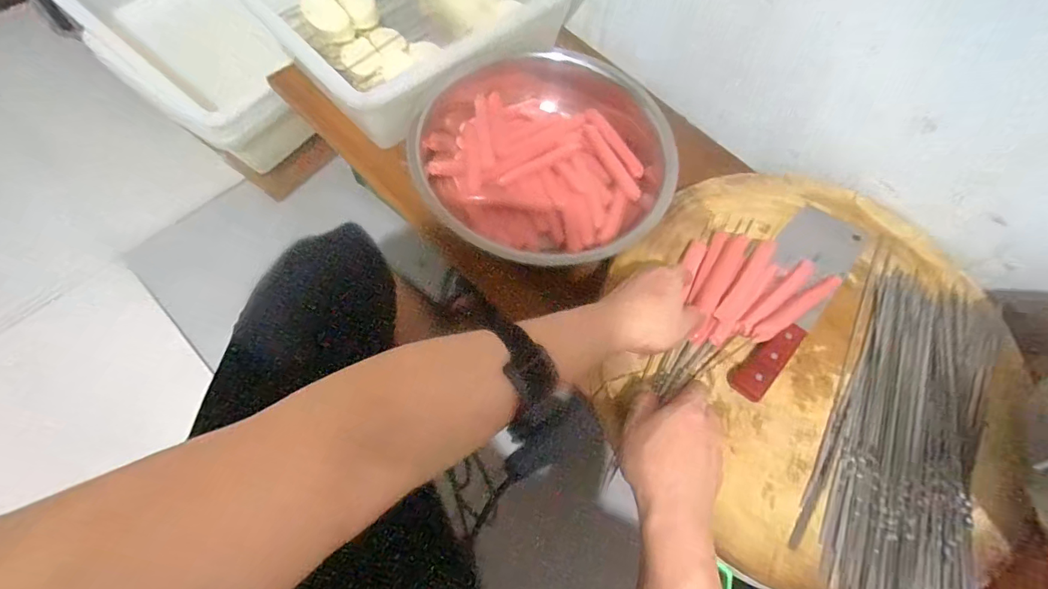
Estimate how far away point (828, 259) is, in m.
0.490
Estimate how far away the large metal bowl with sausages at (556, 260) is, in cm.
59.5
